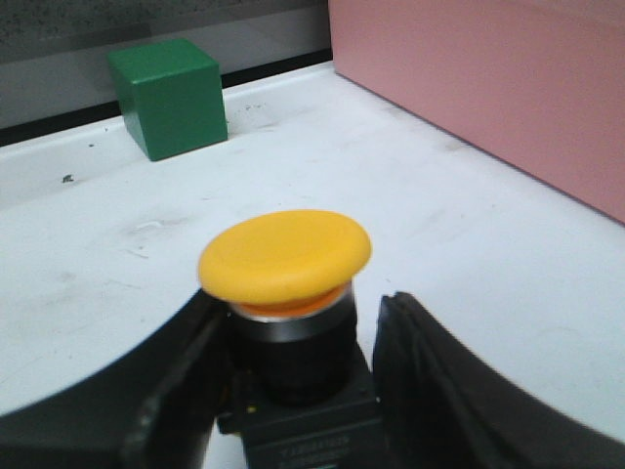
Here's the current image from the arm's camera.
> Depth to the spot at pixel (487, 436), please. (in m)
The camera is 0.066 m from the spot at pixel (487, 436).
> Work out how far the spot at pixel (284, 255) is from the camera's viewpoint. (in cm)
Close to 10.3 cm.
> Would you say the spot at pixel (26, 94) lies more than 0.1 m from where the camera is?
Yep.
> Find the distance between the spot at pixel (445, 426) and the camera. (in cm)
That's 7.8 cm.
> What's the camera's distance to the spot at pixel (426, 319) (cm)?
9.9 cm, roughly.
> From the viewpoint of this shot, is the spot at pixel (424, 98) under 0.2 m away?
Nope.
